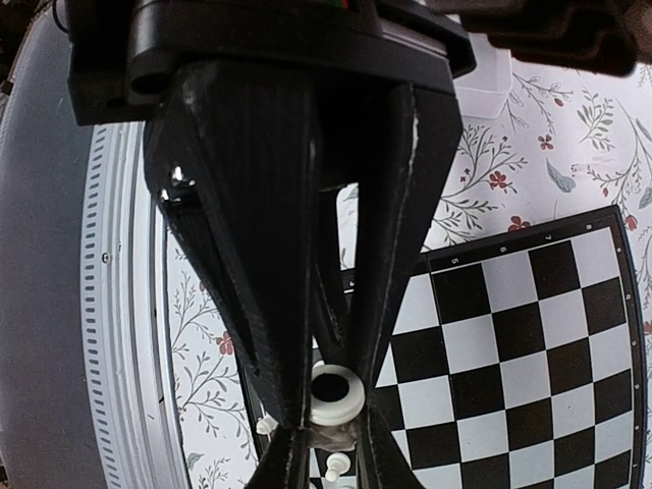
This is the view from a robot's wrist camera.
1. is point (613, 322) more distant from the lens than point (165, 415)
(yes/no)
no
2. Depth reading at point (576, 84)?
I'd estimate 8.0 inches.
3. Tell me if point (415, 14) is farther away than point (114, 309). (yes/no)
no
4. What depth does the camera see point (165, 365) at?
Point (165, 365) sits about 10.5 inches away.
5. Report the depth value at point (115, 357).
Looks like 11.1 inches.
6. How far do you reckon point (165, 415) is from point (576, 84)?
Somewhere around 17.4 inches.
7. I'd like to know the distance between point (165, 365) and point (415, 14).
It comes to 11.9 inches.
